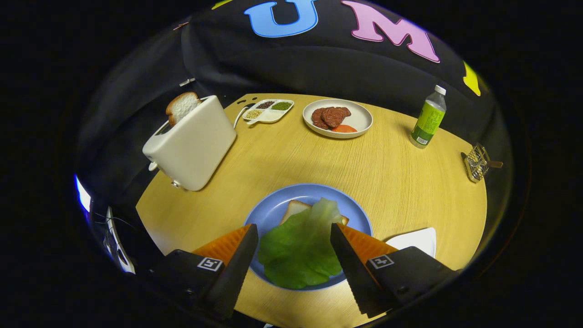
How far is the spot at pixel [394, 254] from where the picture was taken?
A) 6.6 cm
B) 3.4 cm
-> A
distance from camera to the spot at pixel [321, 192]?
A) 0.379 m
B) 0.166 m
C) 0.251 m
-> C
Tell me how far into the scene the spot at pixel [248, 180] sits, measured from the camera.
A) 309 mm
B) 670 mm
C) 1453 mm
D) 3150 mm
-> A
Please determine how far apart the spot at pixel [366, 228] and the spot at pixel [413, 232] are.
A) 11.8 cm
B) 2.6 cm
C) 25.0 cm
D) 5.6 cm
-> A
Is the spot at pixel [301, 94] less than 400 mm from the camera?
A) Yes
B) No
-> B
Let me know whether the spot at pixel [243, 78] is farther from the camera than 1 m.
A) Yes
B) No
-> B
